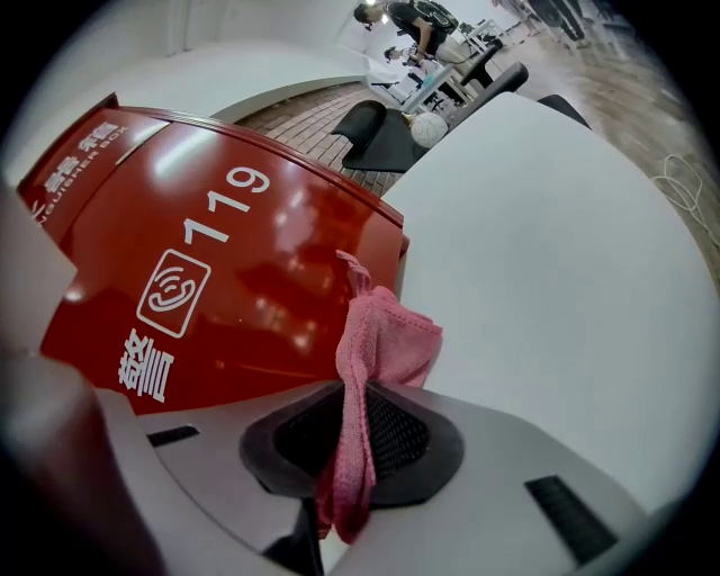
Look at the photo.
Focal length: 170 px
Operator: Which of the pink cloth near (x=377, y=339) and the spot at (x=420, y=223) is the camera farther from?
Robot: The spot at (x=420, y=223)
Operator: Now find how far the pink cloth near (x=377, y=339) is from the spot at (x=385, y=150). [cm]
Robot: 82.8 cm
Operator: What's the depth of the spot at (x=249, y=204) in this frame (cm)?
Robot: 10.3 cm
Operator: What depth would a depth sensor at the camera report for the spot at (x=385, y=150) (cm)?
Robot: 59.5 cm
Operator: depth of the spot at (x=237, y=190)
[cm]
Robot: 10.0 cm
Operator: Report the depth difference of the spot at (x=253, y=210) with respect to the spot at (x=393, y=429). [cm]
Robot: 3.3 cm
